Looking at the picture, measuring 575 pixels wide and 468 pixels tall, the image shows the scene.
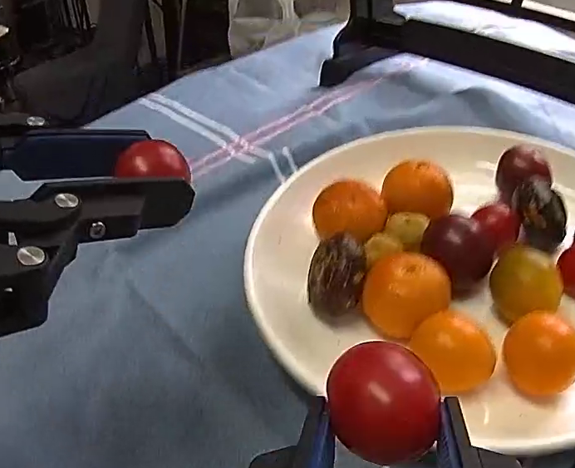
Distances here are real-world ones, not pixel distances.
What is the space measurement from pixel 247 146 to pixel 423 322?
0.253 m

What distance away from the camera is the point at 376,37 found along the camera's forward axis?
52.7 centimetres

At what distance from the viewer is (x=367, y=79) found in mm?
520

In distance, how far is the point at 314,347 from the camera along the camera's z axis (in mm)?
246

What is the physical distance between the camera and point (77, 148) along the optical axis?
17.3 cm

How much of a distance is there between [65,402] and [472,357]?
0.694 ft

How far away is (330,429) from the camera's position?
0.360 feet

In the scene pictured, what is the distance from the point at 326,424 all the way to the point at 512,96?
1.443 ft

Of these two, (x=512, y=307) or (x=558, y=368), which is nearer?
(x=558, y=368)

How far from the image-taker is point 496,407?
20.7 centimetres

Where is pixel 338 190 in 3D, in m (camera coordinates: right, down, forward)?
(0.029, -0.025, 0.297)

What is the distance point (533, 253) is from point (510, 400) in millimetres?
77

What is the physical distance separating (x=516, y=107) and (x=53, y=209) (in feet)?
1.412

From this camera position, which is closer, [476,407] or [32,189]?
[476,407]

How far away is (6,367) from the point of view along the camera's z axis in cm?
27.4

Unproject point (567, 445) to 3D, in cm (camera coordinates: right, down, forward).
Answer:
(10.4, 8.0, 16.1)

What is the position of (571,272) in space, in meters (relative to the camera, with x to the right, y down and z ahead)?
(0.152, 0.019, 0.246)

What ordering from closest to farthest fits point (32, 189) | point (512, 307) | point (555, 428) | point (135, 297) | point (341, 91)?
point (555, 428)
point (512, 307)
point (135, 297)
point (32, 189)
point (341, 91)

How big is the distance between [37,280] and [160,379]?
163 mm

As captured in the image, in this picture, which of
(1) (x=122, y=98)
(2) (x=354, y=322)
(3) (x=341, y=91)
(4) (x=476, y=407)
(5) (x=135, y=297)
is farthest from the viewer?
(1) (x=122, y=98)

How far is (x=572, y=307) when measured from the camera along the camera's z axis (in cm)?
24.6

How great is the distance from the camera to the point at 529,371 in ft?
0.653
